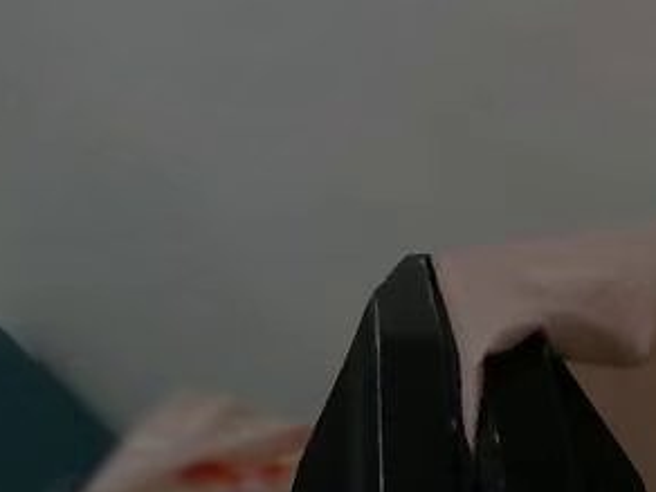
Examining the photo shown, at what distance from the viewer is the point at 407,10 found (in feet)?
2.782

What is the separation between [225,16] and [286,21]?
66 mm

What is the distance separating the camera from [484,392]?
0.263 ft

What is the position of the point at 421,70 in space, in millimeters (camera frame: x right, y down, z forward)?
(91, -168, 867)

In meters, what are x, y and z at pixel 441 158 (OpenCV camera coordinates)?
(0.113, -0.086, 0.895)

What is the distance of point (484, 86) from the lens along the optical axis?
85.2cm

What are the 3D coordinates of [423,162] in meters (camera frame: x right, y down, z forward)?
(0.096, -0.083, 0.903)

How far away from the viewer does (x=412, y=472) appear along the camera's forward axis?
0.240 feet

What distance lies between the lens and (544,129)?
0.847m

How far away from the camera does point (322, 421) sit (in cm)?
8.3

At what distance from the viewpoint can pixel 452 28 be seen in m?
0.840

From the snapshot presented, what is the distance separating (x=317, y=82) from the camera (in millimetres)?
910

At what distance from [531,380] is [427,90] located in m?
0.811

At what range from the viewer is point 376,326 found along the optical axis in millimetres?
87
